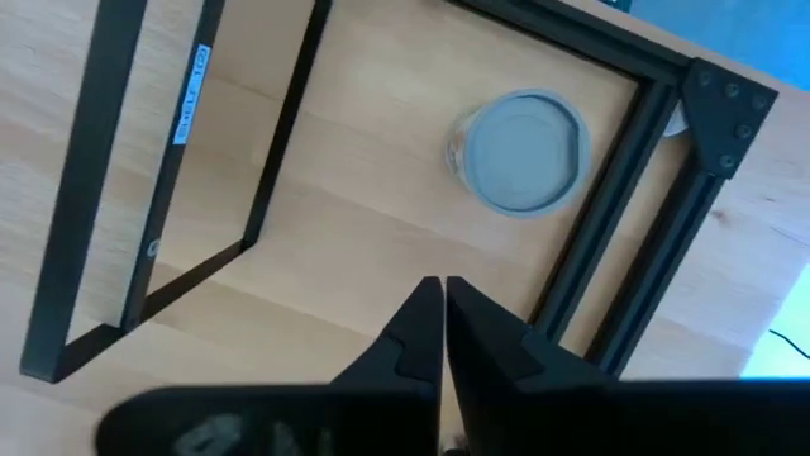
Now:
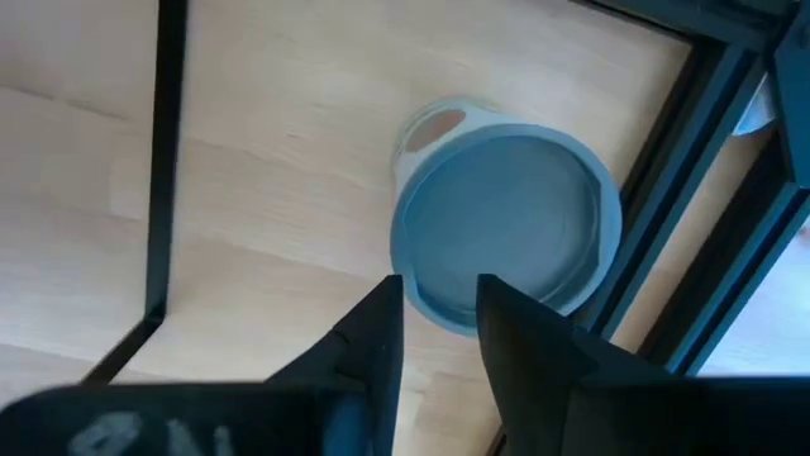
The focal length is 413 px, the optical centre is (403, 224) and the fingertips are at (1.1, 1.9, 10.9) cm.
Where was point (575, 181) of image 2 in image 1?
[566, 131]
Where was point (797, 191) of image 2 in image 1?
[708, 177]
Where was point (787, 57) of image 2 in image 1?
[690, 90]
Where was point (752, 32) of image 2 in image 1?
[669, 74]
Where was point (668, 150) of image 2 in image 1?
[625, 143]
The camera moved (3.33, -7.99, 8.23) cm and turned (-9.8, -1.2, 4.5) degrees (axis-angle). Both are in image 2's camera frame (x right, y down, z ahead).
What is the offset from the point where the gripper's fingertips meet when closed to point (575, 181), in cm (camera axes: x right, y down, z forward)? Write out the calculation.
In image 1: (566, 131)
Lens distortion: small
Without the rotation = (566, 131) rotated by (9.8, 1.2, -4.5) degrees = (575, 38)
Shift in y = 38 - 181 = -143 px
Pixels from centre = 38 - 224 = -186 px
Depth = (focal length * move down - pixels from centre * move ahead) / shift = (413 * (-7.99) - (-186) * 8.23) / (-143) = (-3299.87 - (-1530.78)) / (-143) = -1769.09 / (-143) = 12.4 cm
Right of the camera = (x - centre x) * depth / focal length = (575 - 403) * 12.4 / 413 = 5.2 cm
Down from the camera = (y - centre y) * depth / focal length = (181 - 224) * 12.4 / 413 = -1.3 cm
Offset = (right, down, depth) - fingertips = (5.2, -1.3, 12.4) - (1.1, 1.9, 10.9) = (4.1, -3.2, 1.5) cm
Between the fingers? no
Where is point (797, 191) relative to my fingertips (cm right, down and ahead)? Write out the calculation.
In image 1: (708, 177)
Lens distortion: small
Without the rotation = (708, 177) rotated by (9.8, 1.2, -4.5) degrees = (727, 76)
Shift in y = 76 - 191 = -115 px
Pixels from centre = 76 - 224 = -148 px
Depth = (focal length * move down - pixels from centre * move ahead) / shift = (413 * (-7.99) - (-148) * 8.23) / (-115) = (-3299.87 - (-1218.04)) / (-115) = -2081.83 / (-115) = 18.1 cm
Right of the camera: about 17.5 cm
Down from the camera: about -1.4 cm
Offset = (right, down, depth) - fingertips = (17.5, -1.4, 18.1) - (1.1, 1.9, 10.9) = (16.4, -3.3, 7.2) cm
Between the fingers? no
